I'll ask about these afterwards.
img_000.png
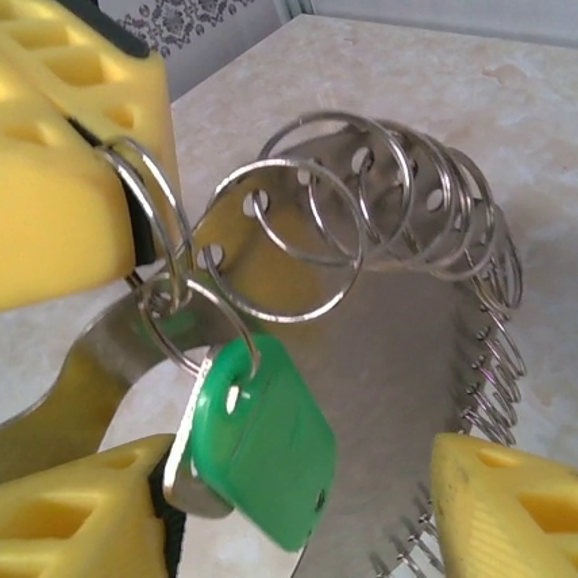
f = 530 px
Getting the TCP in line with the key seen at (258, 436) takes 0.8 cm to the left and 1.2 cm up.
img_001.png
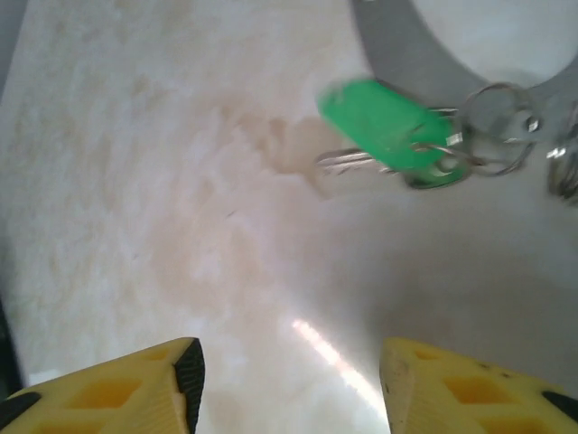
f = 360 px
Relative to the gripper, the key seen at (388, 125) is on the right.
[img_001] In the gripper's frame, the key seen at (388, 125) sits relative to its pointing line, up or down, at 5.1 cm up.
